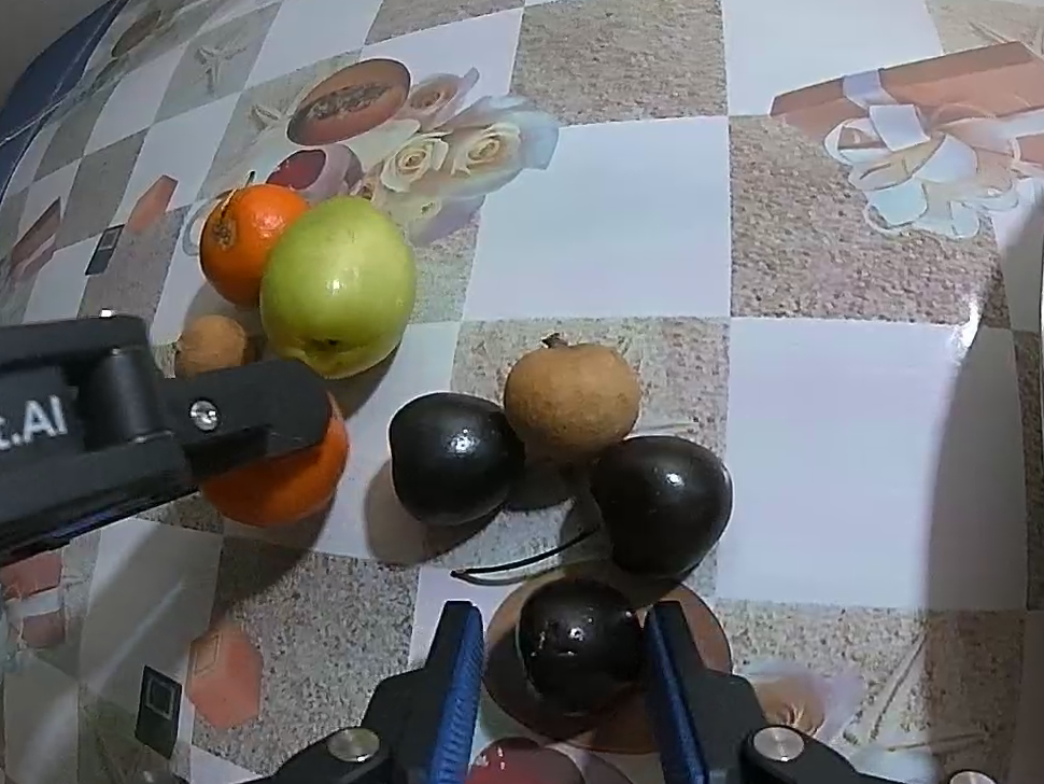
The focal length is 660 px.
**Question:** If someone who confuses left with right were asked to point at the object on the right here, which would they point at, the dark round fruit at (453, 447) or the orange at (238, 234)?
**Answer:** the orange

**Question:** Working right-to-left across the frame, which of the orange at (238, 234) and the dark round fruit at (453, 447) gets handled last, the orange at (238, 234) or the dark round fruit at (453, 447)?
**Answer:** the orange

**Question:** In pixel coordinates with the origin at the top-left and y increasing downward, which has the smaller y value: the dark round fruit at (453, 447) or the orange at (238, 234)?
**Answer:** the orange

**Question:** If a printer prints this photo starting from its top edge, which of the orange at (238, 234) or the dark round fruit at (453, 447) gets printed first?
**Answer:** the orange

